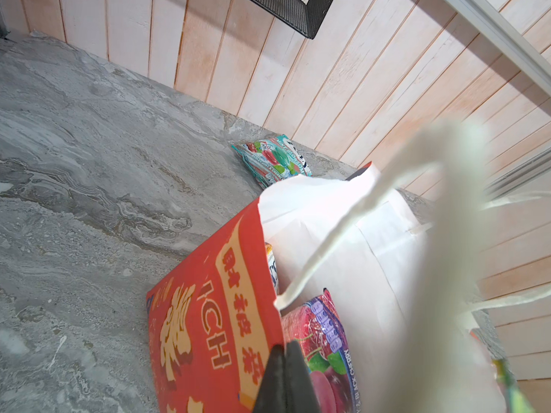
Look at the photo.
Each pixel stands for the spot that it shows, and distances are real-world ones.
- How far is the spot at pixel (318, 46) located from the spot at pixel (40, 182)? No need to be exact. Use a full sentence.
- The distance of the spot at pixel (318, 46) from the spot at pixel (40, 182) is about 49 cm.
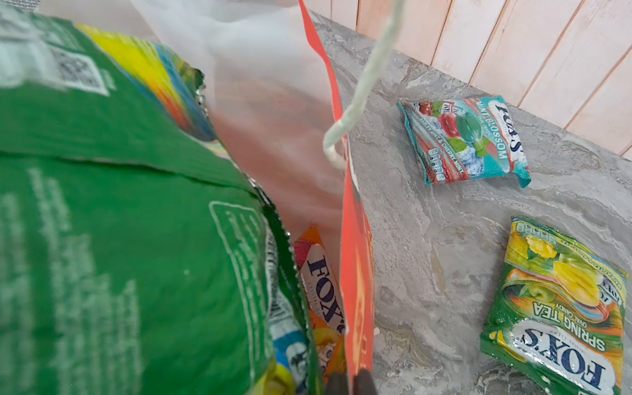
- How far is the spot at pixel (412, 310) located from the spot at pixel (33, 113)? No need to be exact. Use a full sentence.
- The distance of the spot at pixel (412, 310) from the spot at pixel (33, 113) is about 34 cm.
